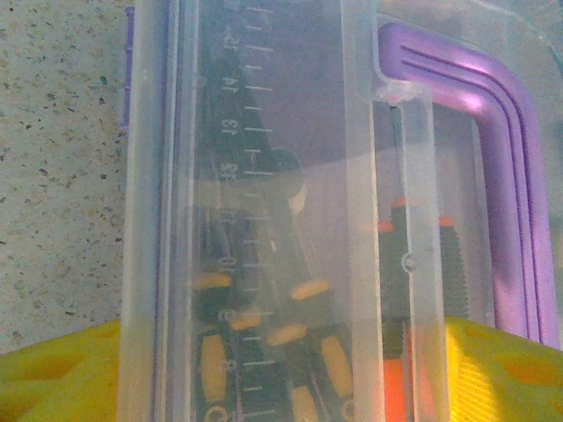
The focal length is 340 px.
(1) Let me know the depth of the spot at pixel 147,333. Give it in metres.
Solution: I'd say 0.07 m.
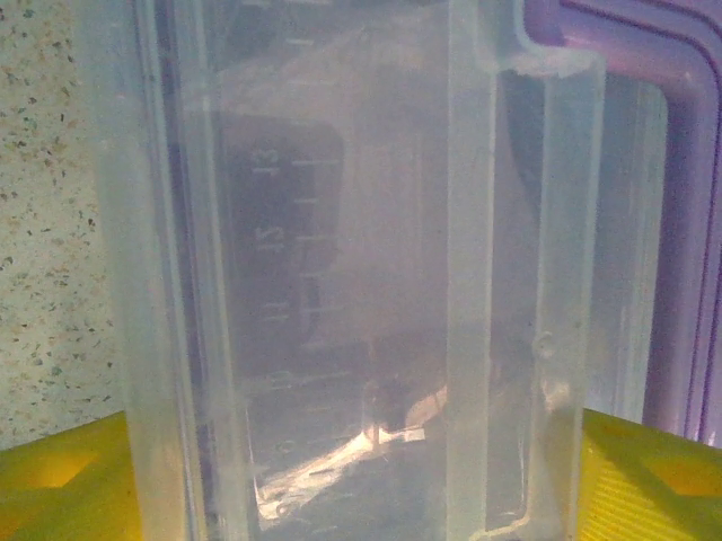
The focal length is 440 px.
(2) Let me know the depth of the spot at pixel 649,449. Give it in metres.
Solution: I'd say 0.07 m.
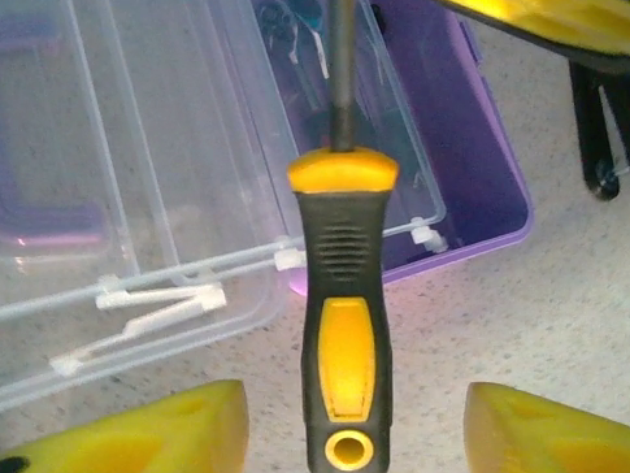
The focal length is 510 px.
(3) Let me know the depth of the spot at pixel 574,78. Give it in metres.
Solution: I'd say 0.47 m.
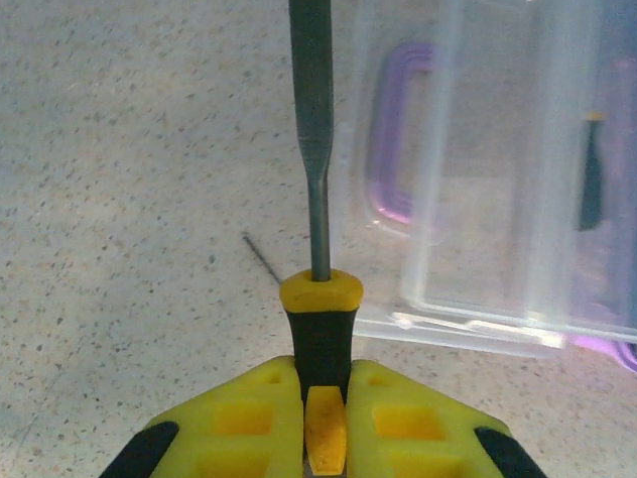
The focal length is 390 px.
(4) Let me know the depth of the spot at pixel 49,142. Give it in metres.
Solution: I'd say 0.24 m.
